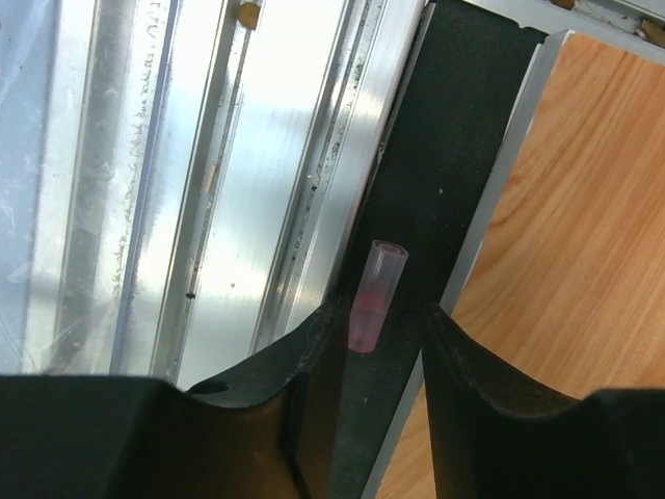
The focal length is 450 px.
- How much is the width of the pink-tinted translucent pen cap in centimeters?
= 1.2
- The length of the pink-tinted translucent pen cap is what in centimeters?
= 4.0
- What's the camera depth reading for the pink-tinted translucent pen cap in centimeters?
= 15.3
